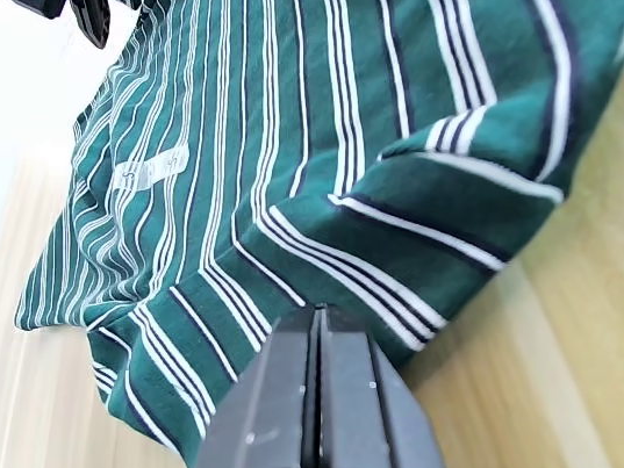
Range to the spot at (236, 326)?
11.8 cm
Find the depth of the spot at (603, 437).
7.0 cm
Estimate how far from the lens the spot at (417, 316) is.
8.8 cm
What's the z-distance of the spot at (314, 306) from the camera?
10.1 cm
